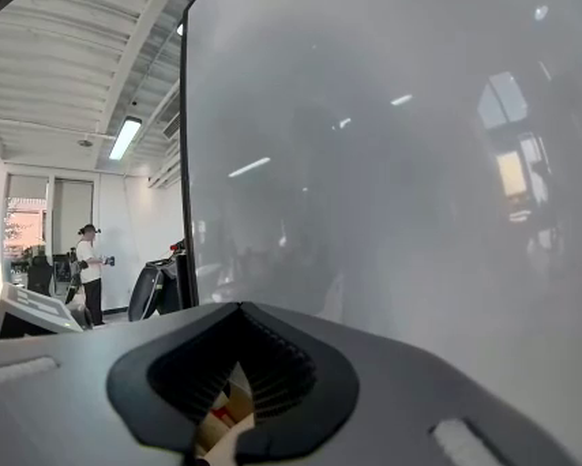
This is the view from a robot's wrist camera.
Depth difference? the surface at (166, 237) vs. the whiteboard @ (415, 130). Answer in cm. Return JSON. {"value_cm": 362.8}
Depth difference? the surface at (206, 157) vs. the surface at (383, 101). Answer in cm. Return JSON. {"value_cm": 11.2}
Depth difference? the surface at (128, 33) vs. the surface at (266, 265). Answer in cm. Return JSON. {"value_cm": 61.3}
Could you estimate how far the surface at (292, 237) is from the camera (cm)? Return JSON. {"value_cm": 18.6}
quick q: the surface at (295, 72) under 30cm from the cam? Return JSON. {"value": true}
